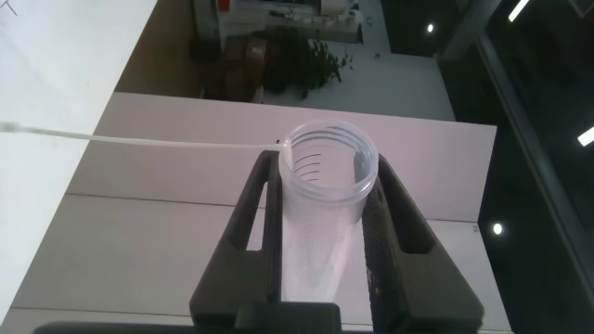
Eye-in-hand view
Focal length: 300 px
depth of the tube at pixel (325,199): 0.1 meters.
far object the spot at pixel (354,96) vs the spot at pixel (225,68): The spot at pixel (354,96).
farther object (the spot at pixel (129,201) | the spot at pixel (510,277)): The spot at pixel (510,277).
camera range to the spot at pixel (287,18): 3.4 meters.
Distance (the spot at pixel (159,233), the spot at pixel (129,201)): 0.2 meters.
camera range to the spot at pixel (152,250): 1.1 meters.
